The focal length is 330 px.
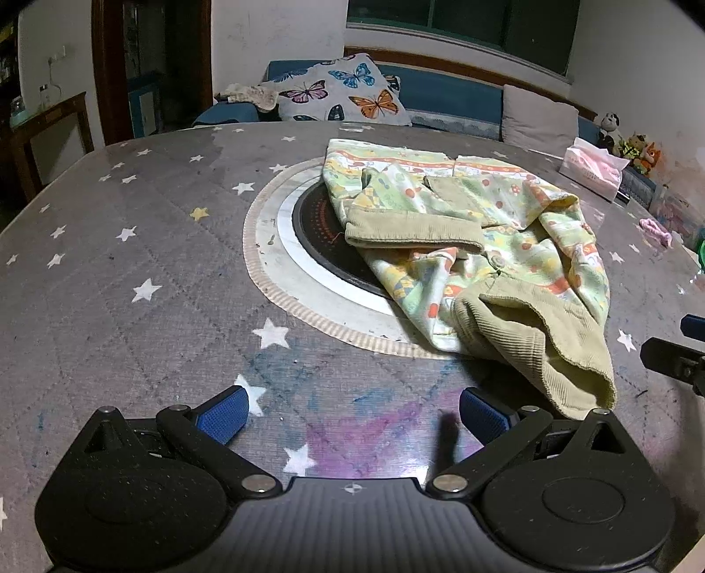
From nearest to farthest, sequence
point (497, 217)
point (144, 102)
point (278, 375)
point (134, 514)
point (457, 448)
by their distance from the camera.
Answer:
point (134, 514) < point (457, 448) < point (278, 375) < point (497, 217) < point (144, 102)

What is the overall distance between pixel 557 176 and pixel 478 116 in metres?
1.502

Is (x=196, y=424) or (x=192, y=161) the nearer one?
(x=196, y=424)

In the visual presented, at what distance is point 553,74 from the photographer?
1.838m

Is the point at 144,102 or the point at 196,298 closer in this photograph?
the point at 196,298

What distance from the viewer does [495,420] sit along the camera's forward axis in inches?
4.23

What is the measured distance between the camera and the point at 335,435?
0.148 meters

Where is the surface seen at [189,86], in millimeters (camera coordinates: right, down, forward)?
(-1769, -2401, 2558)

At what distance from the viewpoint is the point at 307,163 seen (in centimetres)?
36.5

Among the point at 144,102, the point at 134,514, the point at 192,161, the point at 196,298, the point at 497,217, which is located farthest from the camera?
the point at 144,102

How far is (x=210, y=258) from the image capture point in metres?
0.229

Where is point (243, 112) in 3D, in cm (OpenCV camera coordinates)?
(-44.1, -78.1, 106.4)

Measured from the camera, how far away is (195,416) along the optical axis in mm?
100

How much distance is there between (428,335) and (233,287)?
130 mm

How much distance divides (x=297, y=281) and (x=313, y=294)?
0.017 m

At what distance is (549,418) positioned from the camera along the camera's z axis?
0.086 m

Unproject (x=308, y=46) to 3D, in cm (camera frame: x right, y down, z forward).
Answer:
(-26.4, -149.1, 138.7)

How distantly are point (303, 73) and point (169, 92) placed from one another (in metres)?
2.416

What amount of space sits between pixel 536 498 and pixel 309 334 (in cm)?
15.3

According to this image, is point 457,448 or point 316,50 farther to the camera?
point 316,50

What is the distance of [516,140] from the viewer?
1.572 metres

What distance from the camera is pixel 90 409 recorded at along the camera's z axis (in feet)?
0.443

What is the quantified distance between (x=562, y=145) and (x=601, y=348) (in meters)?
2.034
